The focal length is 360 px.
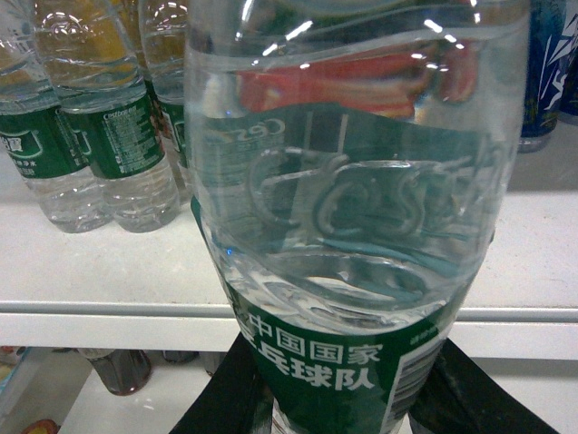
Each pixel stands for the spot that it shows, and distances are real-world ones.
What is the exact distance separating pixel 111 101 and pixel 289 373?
0.258 meters

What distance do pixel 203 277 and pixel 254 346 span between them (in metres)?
0.224

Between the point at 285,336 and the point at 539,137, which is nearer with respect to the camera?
the point at 285,336

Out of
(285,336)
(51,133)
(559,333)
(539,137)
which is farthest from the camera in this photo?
(539,137)

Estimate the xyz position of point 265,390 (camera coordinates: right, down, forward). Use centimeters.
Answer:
(-0.5, 3.4, 7.0)

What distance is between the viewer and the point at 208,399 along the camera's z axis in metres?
0.063

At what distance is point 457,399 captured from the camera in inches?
2.43

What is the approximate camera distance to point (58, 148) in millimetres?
292

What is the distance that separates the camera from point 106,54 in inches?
9.82

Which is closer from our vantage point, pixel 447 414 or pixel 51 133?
pixel 447 414

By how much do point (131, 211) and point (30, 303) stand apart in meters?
0.101

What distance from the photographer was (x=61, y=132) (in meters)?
0.290

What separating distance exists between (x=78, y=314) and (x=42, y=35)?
196 mm

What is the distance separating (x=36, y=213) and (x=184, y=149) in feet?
0.649

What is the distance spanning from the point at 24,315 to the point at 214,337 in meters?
0.145

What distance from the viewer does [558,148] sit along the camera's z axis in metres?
0.397

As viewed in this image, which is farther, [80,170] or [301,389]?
[80,170]

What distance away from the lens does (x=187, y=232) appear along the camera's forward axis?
330 mm

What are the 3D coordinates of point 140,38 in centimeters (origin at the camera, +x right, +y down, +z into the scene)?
(-10.8, -12.9, 26.6)

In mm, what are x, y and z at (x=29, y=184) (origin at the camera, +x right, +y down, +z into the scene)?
(-220, -27, 311)

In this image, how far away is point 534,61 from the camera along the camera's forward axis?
0.341 meters

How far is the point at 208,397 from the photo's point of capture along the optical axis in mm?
63

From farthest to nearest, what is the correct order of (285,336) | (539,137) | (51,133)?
(539,137)
(51,133)
(285,336)
